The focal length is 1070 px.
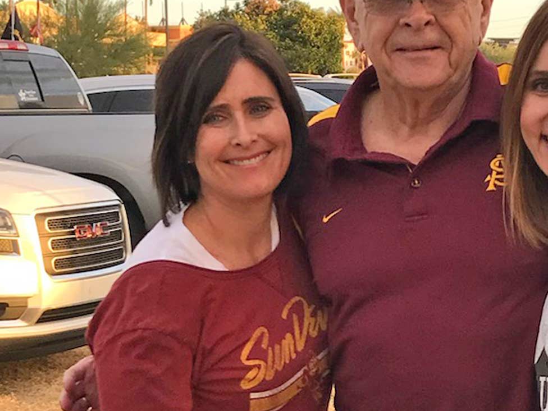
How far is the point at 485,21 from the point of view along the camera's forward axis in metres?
2.35

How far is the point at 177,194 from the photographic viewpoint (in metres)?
2.07

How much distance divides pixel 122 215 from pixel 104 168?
185cm

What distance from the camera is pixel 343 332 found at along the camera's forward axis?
2.05 m

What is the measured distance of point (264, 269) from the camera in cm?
204

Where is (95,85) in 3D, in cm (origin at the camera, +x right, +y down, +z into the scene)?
(-200, -136, 1263)

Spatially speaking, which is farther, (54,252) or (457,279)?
(54,252)

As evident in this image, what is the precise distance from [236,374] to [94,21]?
4956 cm

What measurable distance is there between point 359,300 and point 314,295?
0.39ft

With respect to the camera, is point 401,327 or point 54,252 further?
point 54,252

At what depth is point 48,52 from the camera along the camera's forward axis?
10.4m

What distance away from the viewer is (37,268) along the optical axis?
6457 mm

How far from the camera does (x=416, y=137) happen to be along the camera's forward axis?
2203 mm

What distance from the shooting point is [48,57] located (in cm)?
1031

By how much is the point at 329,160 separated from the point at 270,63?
25cm

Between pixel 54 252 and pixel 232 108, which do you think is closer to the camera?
pixel 232 108

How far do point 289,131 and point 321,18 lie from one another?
52.9m

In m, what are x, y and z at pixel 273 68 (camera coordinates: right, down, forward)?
(0.00, -0.26, 2.10)

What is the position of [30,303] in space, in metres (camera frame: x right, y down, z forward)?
(-1.38, 0.56, 6.37)

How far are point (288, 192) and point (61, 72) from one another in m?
8.42

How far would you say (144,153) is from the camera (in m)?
8.99
